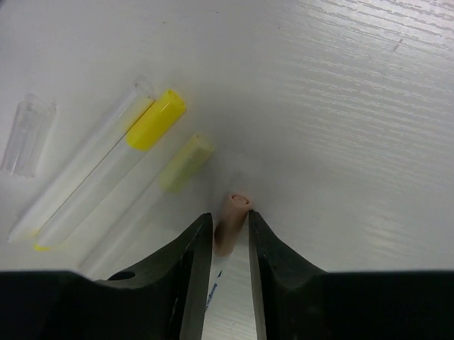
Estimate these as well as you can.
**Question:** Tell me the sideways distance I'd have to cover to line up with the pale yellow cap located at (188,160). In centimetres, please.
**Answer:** 2.0 centimetres left, approximately.

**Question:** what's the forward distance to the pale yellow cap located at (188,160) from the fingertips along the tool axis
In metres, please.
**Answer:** It's 0.018 metres.

